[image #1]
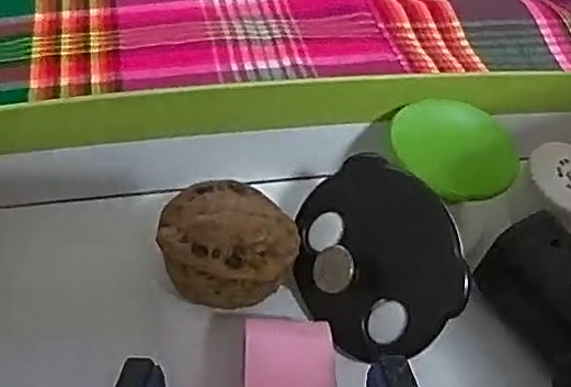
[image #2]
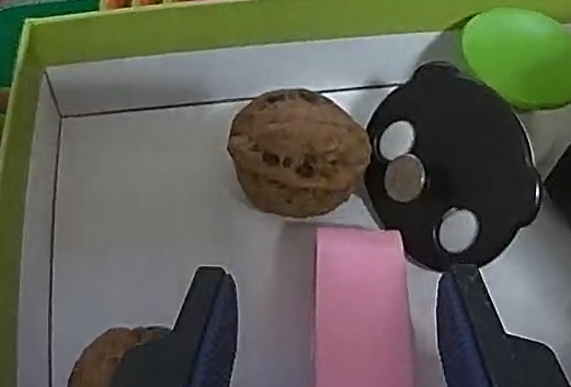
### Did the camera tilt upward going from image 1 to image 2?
no

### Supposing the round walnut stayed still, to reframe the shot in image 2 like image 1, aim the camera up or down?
up

